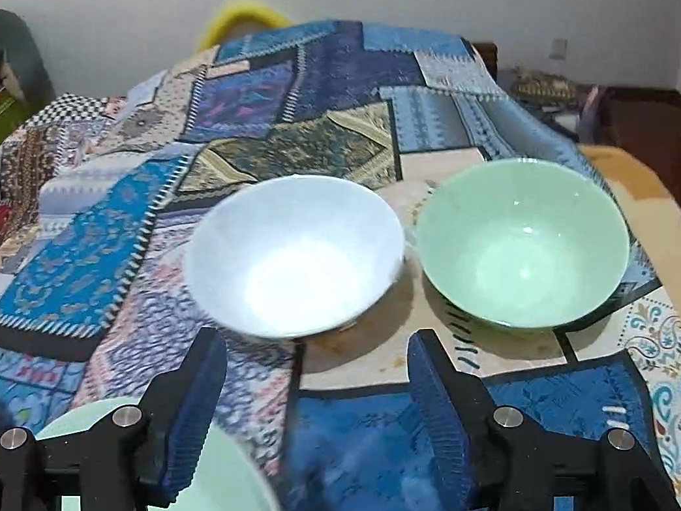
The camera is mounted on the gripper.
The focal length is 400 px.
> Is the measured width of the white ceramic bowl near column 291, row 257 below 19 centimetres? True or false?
True.
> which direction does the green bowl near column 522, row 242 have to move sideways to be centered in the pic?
left
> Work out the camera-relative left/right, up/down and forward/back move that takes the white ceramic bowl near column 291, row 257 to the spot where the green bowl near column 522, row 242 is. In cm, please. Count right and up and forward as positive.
[17.5, 1.2, -3.6]
